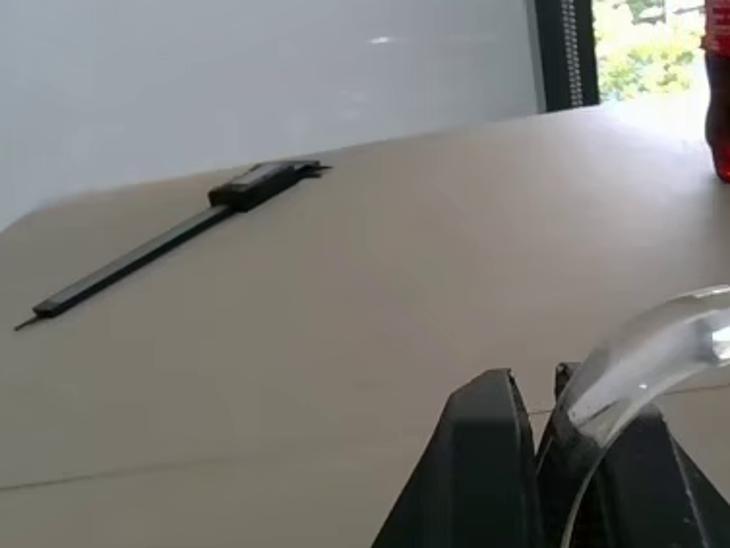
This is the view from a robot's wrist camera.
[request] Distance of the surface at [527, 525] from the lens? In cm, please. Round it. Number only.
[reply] 6
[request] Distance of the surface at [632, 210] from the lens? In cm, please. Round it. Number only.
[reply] 38
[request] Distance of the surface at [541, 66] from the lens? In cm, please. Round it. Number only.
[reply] 81
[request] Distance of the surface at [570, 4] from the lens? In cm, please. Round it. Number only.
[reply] 79
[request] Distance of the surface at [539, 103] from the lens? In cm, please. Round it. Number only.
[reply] 83
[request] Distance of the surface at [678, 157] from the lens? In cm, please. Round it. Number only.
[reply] 43
